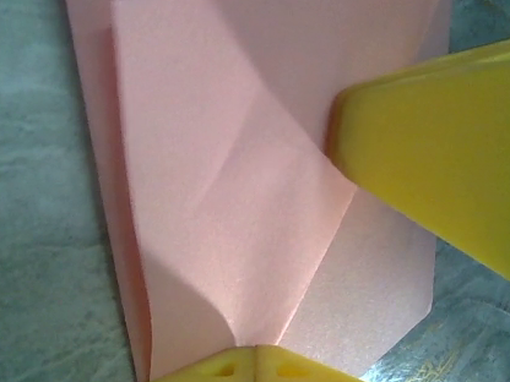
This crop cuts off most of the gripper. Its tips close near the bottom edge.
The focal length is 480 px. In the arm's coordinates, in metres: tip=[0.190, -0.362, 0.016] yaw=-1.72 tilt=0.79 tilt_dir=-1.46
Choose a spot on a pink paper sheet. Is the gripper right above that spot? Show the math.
Pink paper sheet: at (234, 222)
Spot straight below the gripper: (245, 369)
Offset right in the image ≈ -0.004 m
Offset up in the image ≈ 0.032 m
Image right, in the arm's axes = (cos(yaw), sin(yaw)) = (cos(-1.72), sin(-1.72)) = (-0.149, -0.989)
Image up, in the arm's axes = (-sin(yaw), cos(yaw)) = (0.989, -0.149)
Move = offset right · image right + offset up · image up = -0.004 · (-0.149, -0.989) + 0.032 · (0.989, -0.149) = (0.032, -0.001) m
New position = tip + move = (0.190, -0.362) + (0.032, -0.001) = (0.222, -0.363) m
Distance to move = √(0.032² + (-0.001)²) = 0.032 m
Lined up (within 0.02 m)? 0.032 ≥ 0.02, so no
